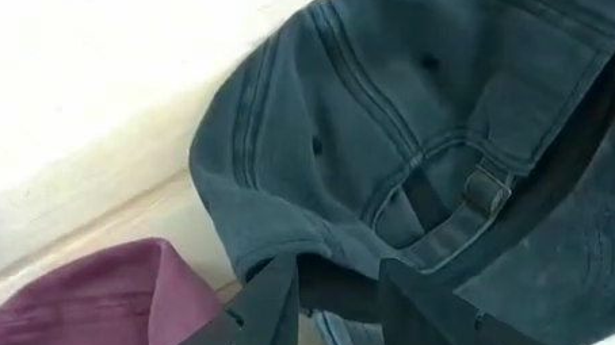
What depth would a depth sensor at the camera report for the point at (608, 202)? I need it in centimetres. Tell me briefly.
Somewhere near 19.3 centimetres.
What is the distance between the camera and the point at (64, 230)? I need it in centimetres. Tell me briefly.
Depth: 18.8 centimetres.
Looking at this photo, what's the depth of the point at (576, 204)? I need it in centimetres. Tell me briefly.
Its depth is about 19.8 centimetres.
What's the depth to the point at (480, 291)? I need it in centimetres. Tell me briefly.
Looks like 21.0 centimetres.
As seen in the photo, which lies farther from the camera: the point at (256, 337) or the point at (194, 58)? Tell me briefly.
The point at (194, 58).
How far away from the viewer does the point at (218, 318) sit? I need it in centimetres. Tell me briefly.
Around 7.0 centimetres.
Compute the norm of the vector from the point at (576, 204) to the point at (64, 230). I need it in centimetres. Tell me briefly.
Just about 22.8 centimetres.
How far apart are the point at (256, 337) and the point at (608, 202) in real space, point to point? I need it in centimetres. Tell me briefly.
It comes to 19.1 centimetres.
